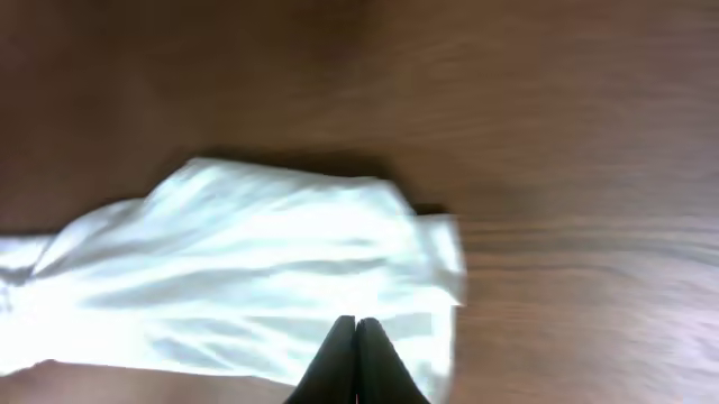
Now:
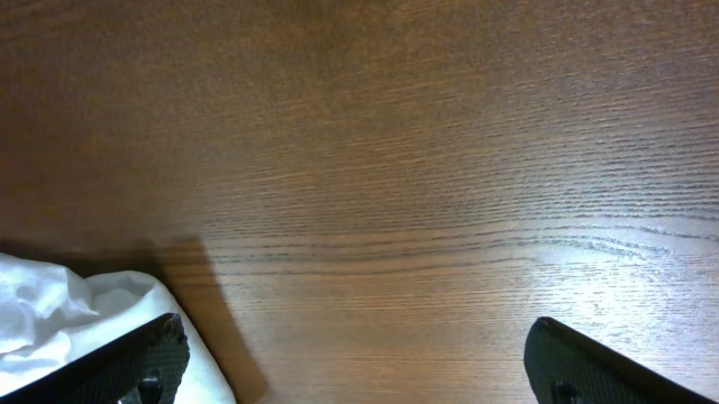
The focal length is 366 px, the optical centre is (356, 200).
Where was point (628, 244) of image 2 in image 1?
out of view
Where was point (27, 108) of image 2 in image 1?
[100, 85]
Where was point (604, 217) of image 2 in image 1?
out of view
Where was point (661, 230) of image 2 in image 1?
out of view
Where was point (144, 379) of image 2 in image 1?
on the gripper
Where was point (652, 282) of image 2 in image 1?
out of view
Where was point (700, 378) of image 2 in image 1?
out of view
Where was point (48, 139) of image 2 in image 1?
[114, 115]
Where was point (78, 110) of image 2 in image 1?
[136, 86]
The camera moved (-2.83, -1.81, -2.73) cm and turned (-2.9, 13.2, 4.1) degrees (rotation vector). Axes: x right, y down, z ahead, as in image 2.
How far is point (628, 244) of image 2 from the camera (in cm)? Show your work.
Same point in image 1: out of view, so can't triangulate
Estimated depth ≈ 18.9 cm
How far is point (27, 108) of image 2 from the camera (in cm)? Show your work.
Same point in image 1: (100, 85)
Lens distortion: small
With the camera's turn undone = (100, 85) rotated by (2.9, -13.2, -4.1) degrees = (-72, 61)
Shift in x = -72 − 27 = -99 px
Pixels from centre = -72 − 356 = -428 px
Depth = (focal length × move right − pixels from centre × move ahead) ÷ shift = (366 × (-2.83) − (-428) × (-2.73)) ÷ (-99) = (-1035.78 − 1168.44) ÷ (-99) = -2204.22 ÷ (-99) = 22.3 cm
